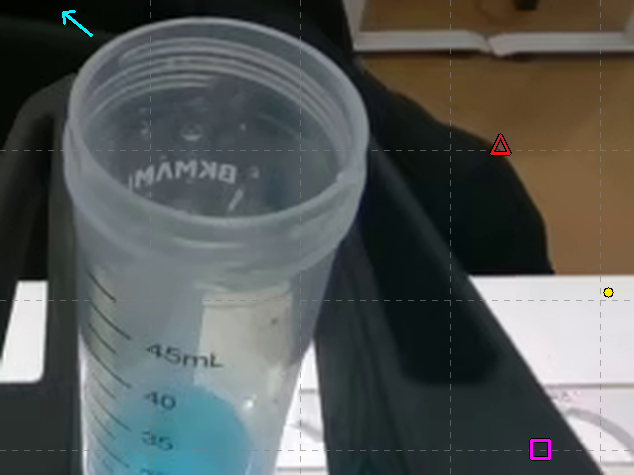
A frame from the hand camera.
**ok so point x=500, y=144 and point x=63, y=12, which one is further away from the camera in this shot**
point x=500, y=144

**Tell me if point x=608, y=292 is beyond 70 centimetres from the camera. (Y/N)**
N

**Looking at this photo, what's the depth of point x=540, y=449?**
8.8 centimetres

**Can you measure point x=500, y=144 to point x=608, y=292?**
123.7 centimetres

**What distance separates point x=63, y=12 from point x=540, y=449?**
53.1 centimetres

